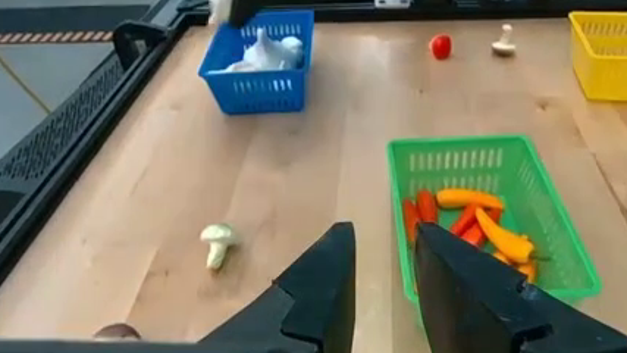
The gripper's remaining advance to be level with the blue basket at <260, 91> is 40.1 cm.
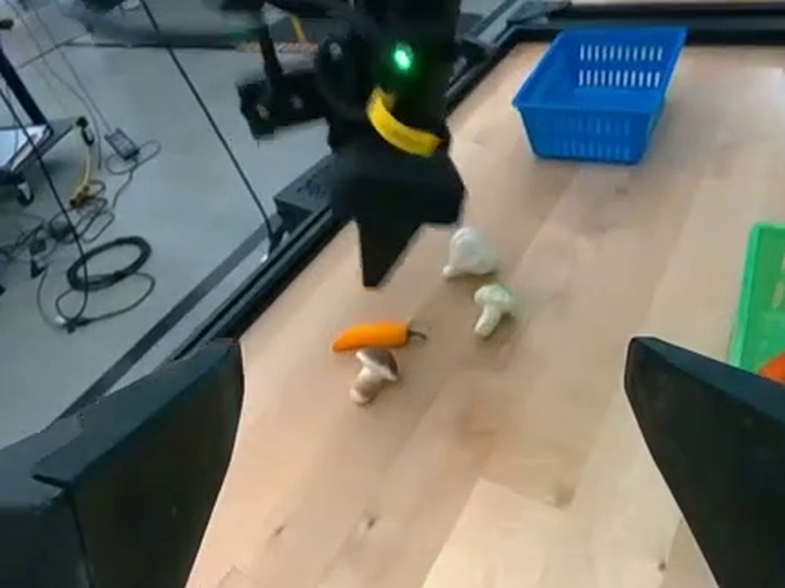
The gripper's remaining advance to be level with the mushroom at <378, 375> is 22.7 cm.
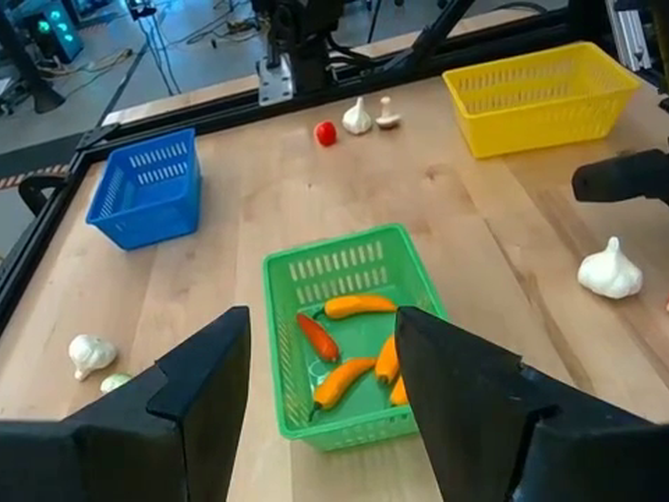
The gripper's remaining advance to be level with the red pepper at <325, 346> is 19.8 cm.
